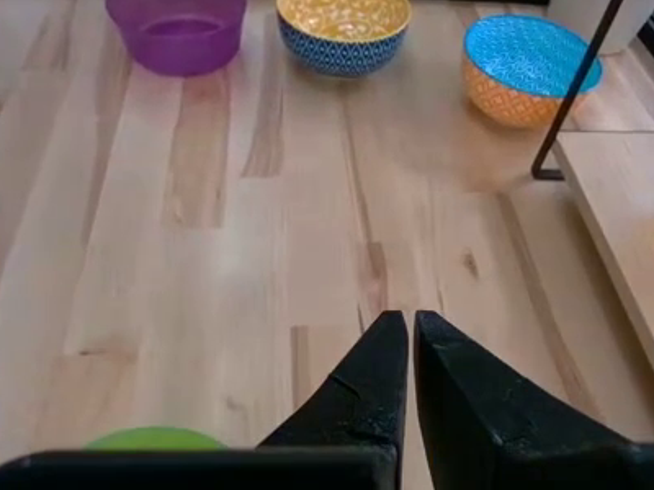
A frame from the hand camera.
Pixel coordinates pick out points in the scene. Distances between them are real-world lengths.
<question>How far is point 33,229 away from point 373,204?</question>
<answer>Straight line: 23.4 centimeters.</answer>
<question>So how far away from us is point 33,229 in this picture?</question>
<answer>Its depth is about 37.0 centimeters.</answer>
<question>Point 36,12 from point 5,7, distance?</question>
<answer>My estimate is 2.9 centimeters.</answer>
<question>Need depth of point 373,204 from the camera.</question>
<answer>40.0 centimeters or so.</answer>
